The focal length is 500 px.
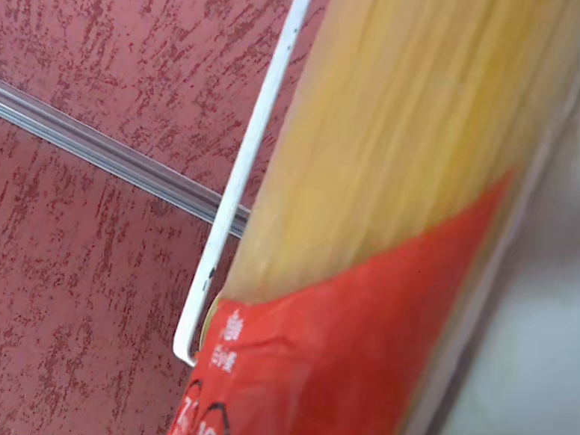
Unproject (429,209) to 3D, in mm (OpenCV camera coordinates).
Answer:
(25, -1, 104)

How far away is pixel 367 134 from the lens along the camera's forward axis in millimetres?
114

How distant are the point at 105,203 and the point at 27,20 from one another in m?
0.262

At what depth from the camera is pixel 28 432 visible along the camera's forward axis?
586 mm

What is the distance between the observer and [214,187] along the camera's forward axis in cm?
82.3

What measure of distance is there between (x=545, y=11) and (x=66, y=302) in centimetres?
67.6

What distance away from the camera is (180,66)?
1.927ft

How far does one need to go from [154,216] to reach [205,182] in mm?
96

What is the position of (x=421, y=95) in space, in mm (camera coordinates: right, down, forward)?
(24, -21, 111)

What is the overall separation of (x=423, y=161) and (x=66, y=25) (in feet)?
1.831

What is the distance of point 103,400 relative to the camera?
65.8cm

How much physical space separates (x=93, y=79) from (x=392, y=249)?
24.28 inches

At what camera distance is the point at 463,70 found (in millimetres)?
110

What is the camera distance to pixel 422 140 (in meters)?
0.108

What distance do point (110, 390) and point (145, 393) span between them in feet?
0.177

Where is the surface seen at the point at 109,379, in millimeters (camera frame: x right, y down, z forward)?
(-260, 217, 671)

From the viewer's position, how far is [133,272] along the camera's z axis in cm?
73.7

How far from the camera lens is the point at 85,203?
72.0cm
